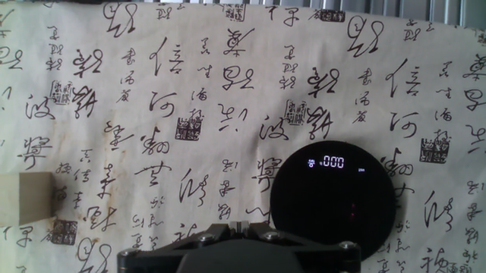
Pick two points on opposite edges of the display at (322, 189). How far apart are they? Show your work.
Actual size ≈ 14.3 cm
Edge pixels: (277, 173), (394, 214)
Apparent size = √((394 - 277)² + (214 - 173)²) = 124 px
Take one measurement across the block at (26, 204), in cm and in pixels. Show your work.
Actual size ≈ 5.6 cm
Edge pixels: (26, 173), (26, 223)
Apparent size = 223 - 173 = 50 px
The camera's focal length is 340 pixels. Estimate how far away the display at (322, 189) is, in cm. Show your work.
Distance = focal length · actual size / apparent size = 340 · 14.3 / 124 = 39.2 cm
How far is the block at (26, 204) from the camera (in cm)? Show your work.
Distance = focal length · actual size / apparent size = 340 · 5.6 / 50 = 38.1 cm
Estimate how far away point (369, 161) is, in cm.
40.6
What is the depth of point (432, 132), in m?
0.42
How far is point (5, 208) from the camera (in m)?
0.38
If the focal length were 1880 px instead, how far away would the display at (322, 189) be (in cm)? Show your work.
Distance = focal length · actual size / apparent size = 1880 · 14.3 / 124 = 216.8 cm
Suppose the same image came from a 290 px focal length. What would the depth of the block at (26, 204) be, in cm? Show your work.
Distance = focal length · actual size / apparent size = 290 · 5.6 / 50 = 32.5 cm
